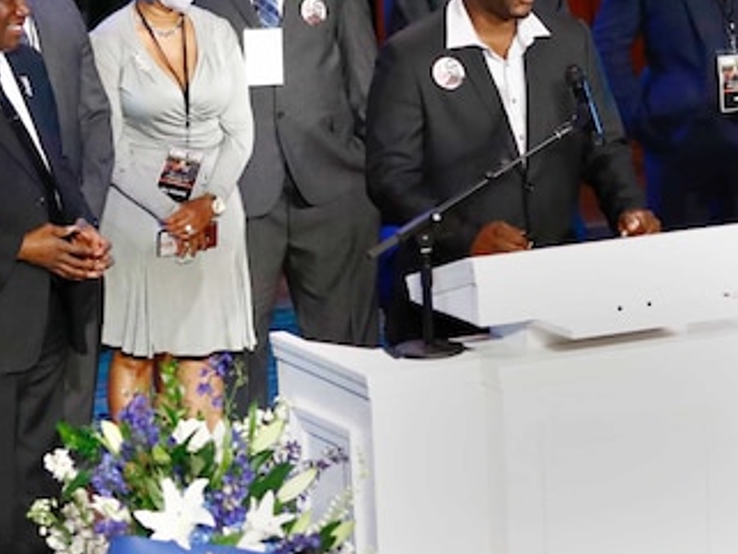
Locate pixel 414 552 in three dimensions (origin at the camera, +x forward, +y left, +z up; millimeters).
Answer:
(9923, -84, -502)

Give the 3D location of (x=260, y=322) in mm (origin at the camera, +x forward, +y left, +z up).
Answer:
(13100, 259, -110)

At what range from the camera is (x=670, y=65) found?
14506 millimetres

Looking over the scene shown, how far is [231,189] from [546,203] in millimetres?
1162

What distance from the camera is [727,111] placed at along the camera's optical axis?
14.3 metres

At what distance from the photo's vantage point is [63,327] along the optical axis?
36.4 ft

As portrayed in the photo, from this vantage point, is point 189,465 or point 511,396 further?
point 511,396

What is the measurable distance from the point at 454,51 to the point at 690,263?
1533 mm

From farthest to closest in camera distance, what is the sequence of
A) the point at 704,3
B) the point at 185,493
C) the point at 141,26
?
the point at 704,3, the point at 141,26, the point at 185,493

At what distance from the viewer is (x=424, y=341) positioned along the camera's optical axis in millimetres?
9968

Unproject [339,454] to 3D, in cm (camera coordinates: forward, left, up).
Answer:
(833, 5, -27)

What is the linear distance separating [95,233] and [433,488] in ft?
4.03

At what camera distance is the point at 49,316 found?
36.1 feet

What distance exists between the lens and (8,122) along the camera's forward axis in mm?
10778

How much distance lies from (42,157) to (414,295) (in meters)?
1.02

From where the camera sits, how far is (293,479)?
7.28 metres

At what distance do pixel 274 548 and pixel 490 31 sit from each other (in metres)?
4.17

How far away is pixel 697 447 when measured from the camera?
10136mm

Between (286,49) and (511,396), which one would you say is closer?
(511,396)

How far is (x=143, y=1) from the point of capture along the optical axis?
12.1 meters

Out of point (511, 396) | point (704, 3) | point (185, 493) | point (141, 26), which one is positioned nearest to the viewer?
point (185, 493)

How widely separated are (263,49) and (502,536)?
333cm
